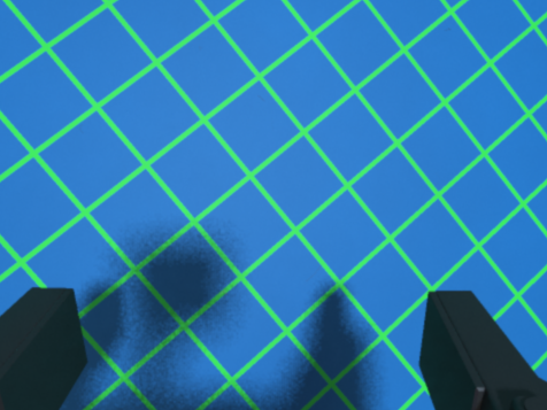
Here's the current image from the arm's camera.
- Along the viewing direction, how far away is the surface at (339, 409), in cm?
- Roughly 21.1 cm.
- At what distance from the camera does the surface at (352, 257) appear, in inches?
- 8.4 in, roughly.
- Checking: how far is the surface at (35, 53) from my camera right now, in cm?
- The depth is 19.8 cm.
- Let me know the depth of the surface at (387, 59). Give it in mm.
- 219 mm from the camera.
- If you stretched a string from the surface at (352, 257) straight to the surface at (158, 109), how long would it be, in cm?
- ~10.9 cm
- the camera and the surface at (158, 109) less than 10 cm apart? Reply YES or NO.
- NO.
